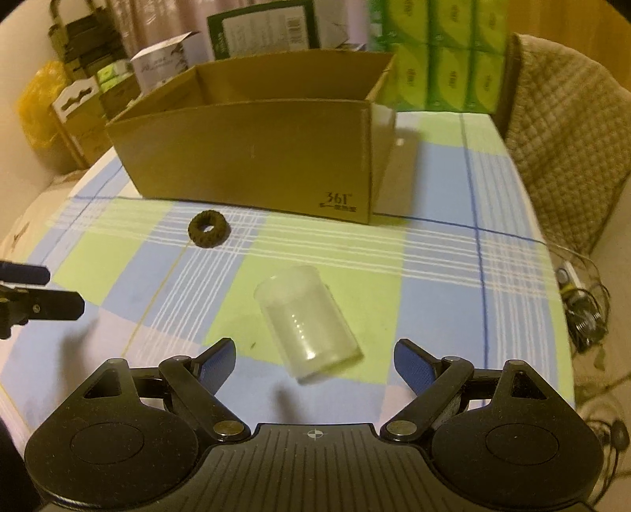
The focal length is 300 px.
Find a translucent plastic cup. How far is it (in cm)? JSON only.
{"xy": [314, 338], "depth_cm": 20.0}
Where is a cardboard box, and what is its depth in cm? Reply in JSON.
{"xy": [301, 137], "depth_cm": 22.9}
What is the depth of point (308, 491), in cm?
4.0
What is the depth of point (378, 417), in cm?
18.1
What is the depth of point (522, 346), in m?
0.194
